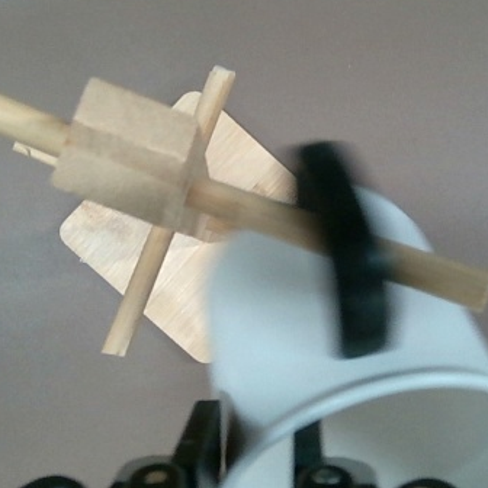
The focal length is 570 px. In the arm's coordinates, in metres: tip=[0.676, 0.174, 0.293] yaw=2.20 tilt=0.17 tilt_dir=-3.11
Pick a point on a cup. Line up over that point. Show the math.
Cup: at (359, 381)
Going straight down, the gripper lands at: (255, 452)
Gap right in the picture ≈ 0.025 m
Gap up in the picture ≈ 0.026 m
Picture right, in the arm's axes = (cos(yaw), sin(yaw)) = (cos(2.20), sin(2.20)) = (-0.589, 0.808)
Picture up, in the arm's axes = (-sin(yaw), cos(yaw)) = (-0.808, -0.589)
Move = gap right × picture right + gap up × picture up = 0.025 × (-0.589, 0.808) + 0.026 × (-0.808, -0.589) = (-0.036, 0.005) m
Target = tip + move = (0.676, 0.174) + (-0.036, 0.005) = (0.640, 0.179) m
Distance to move = √((-0.036)² + 0.005²) = 0.036 m
Already lined up (within 0.02 m)? 0.036 ≥ 0.02, so no
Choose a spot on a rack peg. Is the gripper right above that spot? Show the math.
Rack peg: at (259, 212)
Going straight down, the gripper lands at: (255, 452)
Gap right in the picture ≈ 0.001 m
Gap up in the picture ≈ 0.068 m
Picture right, in the arm's axes = (cos(yaw), sin(yaw)) = (cos(2.20), sin(2.20)) = (-0.589, 0.808)
Picture up, in the arm's axes = (-sin(yaw), cos(yaw)) = (-0.808, -0.589)
Move = gap right × picture right + gap up × picture up = 0.001 × (-0.589, 0.808) + 0.068 × (-0.808, -0.589) = (-0.056, -0.039) m
Target = tip + move = (0.676, 0.174) + (-0.056, -0.039) = (0.620, 0.135) m
Distance to move = √((-0.056)² + (-0.039)²) = 0.068 m
Lined up (within 0.02 m)? 0.068 ≥ 0.02, so no
